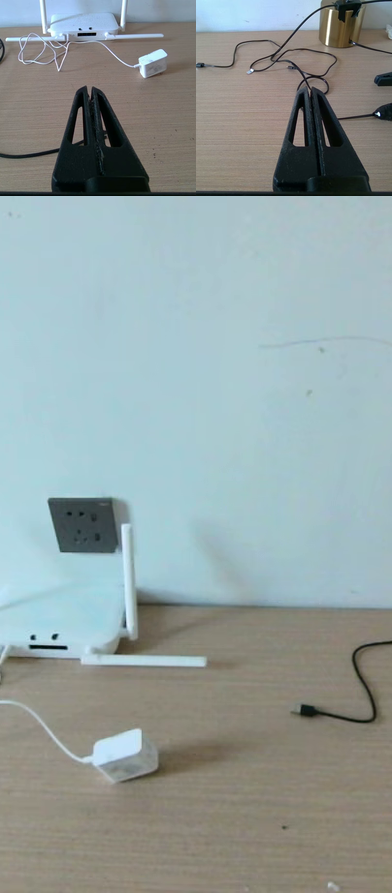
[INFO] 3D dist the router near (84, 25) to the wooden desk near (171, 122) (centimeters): 35.9
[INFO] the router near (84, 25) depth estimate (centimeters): 52.2
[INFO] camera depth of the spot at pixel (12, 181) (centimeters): 24.9
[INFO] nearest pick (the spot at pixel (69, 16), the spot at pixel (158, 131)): spot at pixel (158, 131)
